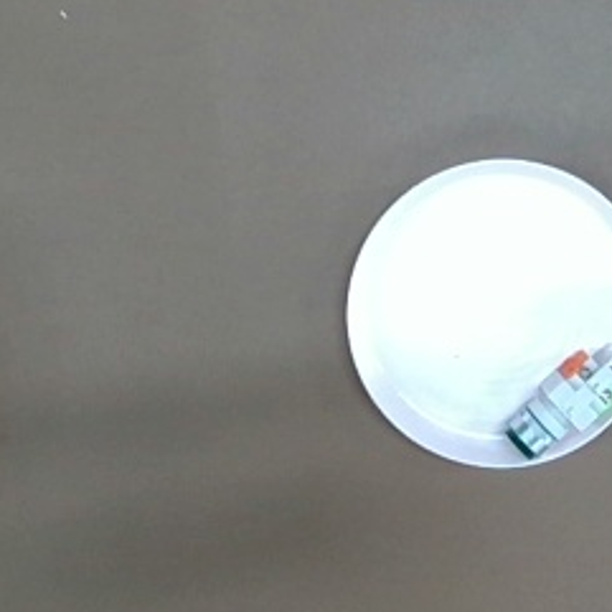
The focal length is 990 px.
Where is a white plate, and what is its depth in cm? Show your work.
Pixel: (498, 270)
Edges: (502, 161), (502, 465)
Apparent size = 465 - 161 = 304 px
Actual size ≈ 18.3 cm
Distance = focal length * actual size / apparent size = 990 * 18.3 / 304 = 59.6 cm
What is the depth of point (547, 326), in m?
0.598
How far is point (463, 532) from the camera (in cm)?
61.5
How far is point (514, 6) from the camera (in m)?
0.583
